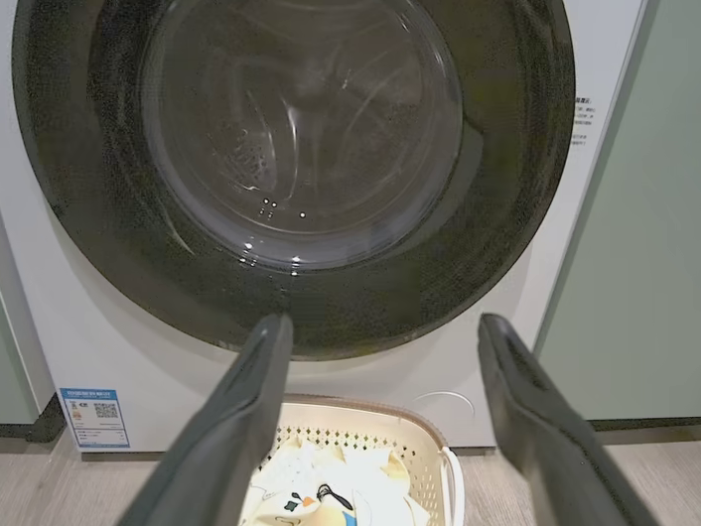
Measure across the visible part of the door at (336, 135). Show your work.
Actual span ≈ 47.5 cm
Edges: (20, 135), (572, 135)
Span in the image = 572 - 20 = 552 px
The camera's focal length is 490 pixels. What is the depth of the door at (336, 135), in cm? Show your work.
Distance = focal length · actual span / span in the image = 490 · 47.5 / 552 = 42.2 cm
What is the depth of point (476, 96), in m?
0.44
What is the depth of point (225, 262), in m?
0.52
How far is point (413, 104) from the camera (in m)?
0.47
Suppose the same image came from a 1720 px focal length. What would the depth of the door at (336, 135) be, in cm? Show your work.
Distance = focal length · actual span / span in the image = 1720 · 47.5 / 552 = 148.0 cm
